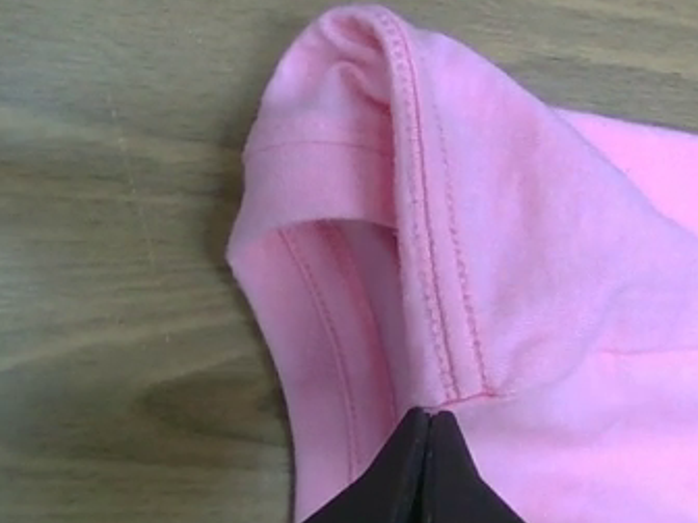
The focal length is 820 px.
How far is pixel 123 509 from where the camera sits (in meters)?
0.169

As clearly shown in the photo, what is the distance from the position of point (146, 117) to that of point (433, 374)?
7.5 centimetres

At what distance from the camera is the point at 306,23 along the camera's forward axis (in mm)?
174

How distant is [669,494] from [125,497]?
0.131 metres

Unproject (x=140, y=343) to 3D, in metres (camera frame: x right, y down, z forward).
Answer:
(-0.041, 0.017, 0.169)

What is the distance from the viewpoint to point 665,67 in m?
0.199

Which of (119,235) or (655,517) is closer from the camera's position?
(119,235)

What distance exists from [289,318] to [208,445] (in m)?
0.032

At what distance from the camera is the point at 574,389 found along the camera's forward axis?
0.592 ft

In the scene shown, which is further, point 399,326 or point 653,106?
point 653,106

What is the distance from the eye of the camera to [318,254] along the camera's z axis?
0.557 ft

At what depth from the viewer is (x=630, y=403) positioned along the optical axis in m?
0.188

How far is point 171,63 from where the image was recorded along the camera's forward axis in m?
0.167

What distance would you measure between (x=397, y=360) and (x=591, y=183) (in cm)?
5.6

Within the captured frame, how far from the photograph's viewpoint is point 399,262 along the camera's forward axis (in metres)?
0.162

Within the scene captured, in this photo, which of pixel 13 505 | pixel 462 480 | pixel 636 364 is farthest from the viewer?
pixel 636 364

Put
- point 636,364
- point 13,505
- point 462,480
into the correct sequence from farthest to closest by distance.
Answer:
point 636,364 → point 13,505 → point 462,480

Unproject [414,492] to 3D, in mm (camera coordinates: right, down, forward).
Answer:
(8, 29, 101)

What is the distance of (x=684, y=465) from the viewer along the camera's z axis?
0.197m

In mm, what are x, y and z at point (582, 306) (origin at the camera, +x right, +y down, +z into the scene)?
(51, 10, 174)

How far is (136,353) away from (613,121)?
4.75 inches

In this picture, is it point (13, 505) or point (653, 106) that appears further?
point (653, 106)

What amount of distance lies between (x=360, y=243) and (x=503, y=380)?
0.041m
